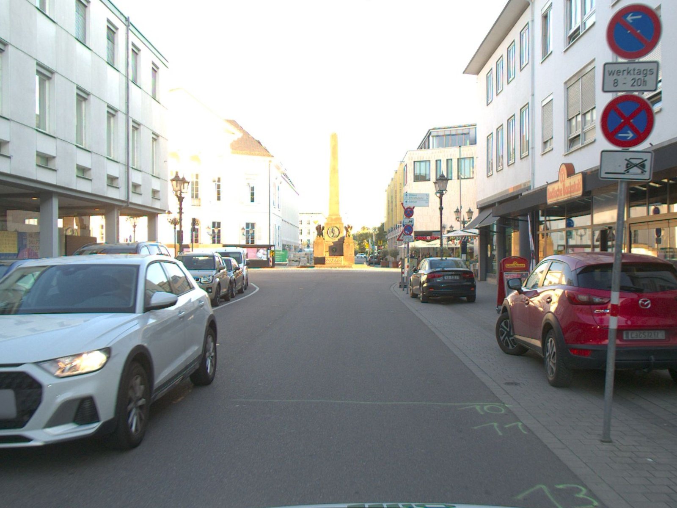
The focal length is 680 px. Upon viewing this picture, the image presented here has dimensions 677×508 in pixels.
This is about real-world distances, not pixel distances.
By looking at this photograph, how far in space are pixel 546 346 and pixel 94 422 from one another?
225 inches

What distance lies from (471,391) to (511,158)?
78.7 ft

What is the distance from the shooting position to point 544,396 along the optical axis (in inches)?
289

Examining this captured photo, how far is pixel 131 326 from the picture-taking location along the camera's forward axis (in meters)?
5.67

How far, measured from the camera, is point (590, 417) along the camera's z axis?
21.0 feet

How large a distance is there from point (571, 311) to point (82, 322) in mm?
5165

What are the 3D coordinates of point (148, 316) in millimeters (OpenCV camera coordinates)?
(-1639, 516, 5984)

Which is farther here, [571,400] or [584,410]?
[571,400]

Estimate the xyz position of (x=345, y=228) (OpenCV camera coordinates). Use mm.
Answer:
(653, -2149, 61694)

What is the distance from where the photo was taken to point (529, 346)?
9.74 metres

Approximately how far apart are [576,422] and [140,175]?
1186 inches

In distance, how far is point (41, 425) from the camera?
5.10 metres

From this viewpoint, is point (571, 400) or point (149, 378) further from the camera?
point (571, 400)

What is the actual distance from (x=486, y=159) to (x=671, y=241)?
21.3m

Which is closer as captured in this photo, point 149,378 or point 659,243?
point 149,378

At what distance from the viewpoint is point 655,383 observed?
8.14 meters

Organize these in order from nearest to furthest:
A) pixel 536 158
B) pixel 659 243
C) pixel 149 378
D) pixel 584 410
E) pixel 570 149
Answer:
pixel 149 378 → pixel 584 410 → pixel 659 243 → pixel 570 149 → pixel 536 158

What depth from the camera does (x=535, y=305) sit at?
29.8ft

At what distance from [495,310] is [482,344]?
278 inches

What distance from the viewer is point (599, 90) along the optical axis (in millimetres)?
19293

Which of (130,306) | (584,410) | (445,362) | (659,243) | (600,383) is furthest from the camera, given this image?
(659,243)

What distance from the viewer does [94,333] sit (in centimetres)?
540

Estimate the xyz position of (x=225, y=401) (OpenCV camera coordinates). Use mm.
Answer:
(-1161, 1441, 7090)
